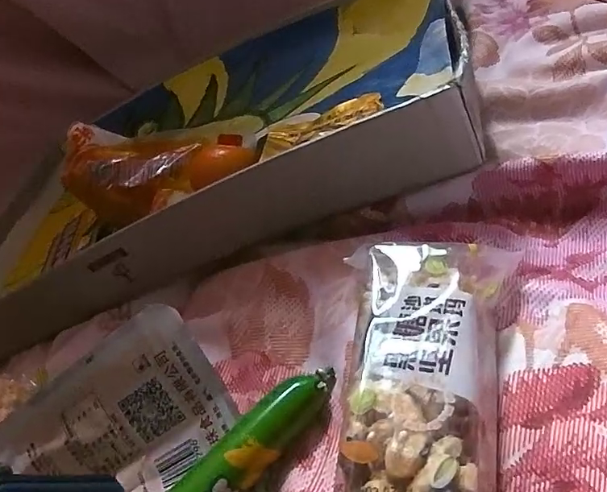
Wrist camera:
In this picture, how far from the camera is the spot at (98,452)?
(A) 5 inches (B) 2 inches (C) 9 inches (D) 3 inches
(C)
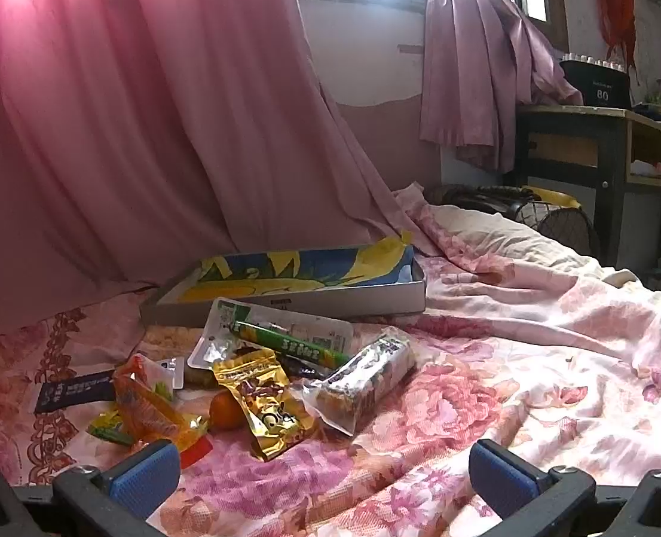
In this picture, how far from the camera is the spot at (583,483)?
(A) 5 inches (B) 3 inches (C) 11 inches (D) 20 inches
(B)
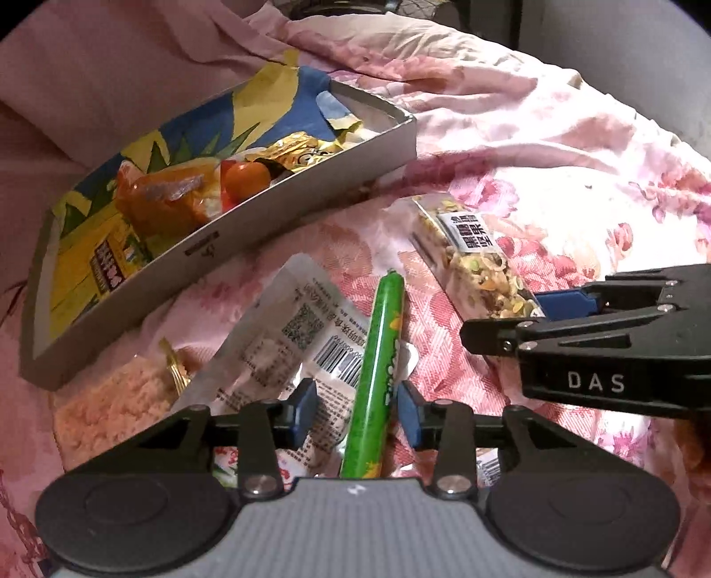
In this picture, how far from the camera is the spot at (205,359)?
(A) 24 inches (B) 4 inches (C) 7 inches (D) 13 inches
(C)
